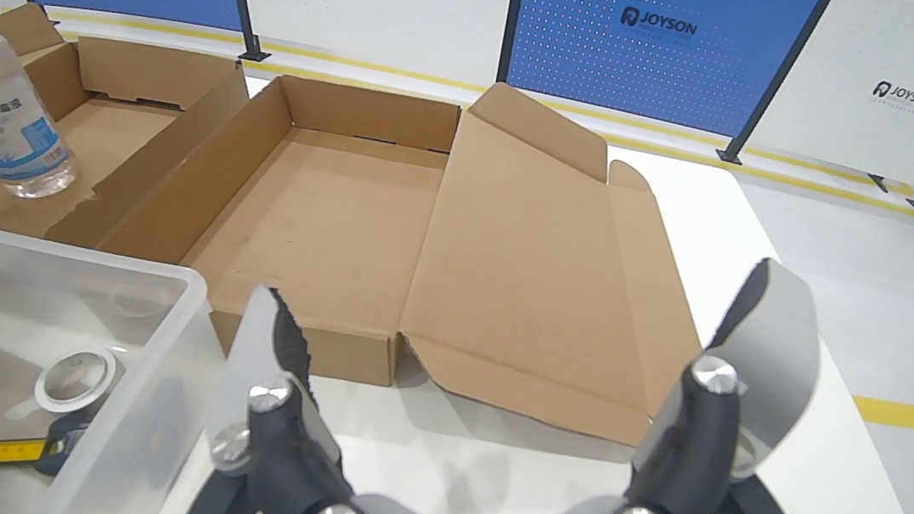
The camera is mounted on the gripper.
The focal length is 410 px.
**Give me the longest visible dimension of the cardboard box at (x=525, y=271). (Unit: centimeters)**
about 48.3 cm

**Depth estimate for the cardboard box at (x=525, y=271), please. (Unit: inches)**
about 13.6 in

